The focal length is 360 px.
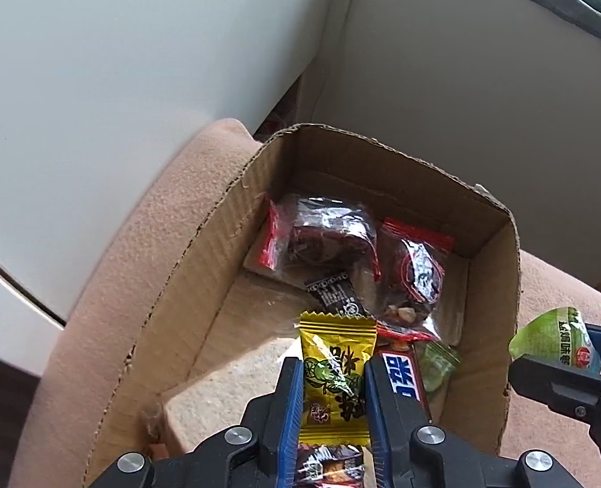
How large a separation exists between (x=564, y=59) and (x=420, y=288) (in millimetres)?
553

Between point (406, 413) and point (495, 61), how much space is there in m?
0.625

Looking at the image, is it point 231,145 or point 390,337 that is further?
point 231,145

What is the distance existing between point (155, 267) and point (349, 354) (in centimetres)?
15.7

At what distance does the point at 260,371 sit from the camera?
0.163 m

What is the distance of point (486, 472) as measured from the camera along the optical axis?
0.196ft

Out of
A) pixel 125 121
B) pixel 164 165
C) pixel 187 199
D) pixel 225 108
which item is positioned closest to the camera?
pixel 125 121

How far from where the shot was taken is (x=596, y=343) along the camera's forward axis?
11.5 centimetres

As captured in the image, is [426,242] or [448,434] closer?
[448,434]

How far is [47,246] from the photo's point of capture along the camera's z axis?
0.172 m

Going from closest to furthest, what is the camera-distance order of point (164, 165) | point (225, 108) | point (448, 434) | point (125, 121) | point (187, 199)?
point (448, 434) → point (125, 121) → point (187, 199) → point (164, 165) → point (225, 108)

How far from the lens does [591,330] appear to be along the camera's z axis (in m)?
0.118

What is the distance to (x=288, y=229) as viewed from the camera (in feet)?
0.689

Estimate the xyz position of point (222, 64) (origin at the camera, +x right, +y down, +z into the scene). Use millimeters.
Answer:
(-78, -173, 307)

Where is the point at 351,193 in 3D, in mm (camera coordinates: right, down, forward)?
(37, -37, 256)

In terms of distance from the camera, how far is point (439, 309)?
225mm

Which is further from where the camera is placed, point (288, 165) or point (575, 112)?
point (575, 112)

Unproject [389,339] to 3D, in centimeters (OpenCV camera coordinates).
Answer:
(5.0, 5.3, 19.0)

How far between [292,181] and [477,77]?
0.486 m

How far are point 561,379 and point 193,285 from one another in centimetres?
17.2

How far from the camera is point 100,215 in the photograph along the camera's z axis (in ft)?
0.722

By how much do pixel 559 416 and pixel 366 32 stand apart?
2.068ft

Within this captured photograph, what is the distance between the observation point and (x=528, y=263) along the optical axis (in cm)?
26.6
